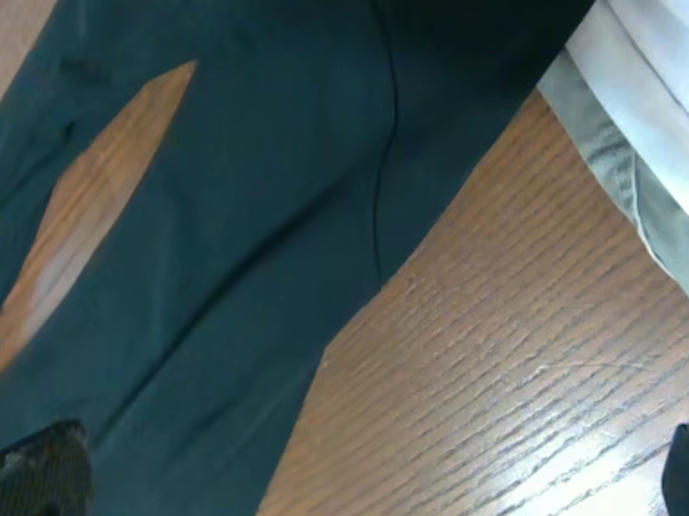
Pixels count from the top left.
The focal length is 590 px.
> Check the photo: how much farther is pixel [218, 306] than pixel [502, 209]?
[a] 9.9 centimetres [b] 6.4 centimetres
[b]
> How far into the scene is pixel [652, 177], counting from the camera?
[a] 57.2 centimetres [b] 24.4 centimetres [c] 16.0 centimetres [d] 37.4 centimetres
[c]
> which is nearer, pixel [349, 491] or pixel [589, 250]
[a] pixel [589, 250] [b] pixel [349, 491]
[a]
